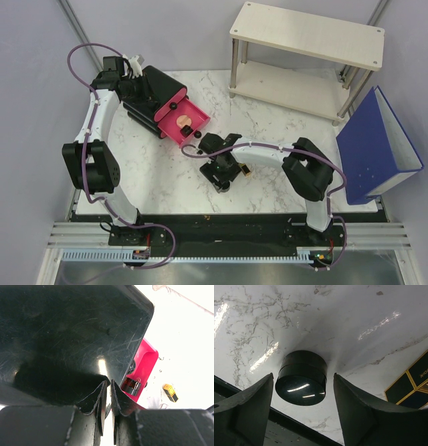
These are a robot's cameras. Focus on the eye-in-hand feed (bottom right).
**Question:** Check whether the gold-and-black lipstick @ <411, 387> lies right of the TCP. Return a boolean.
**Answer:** True

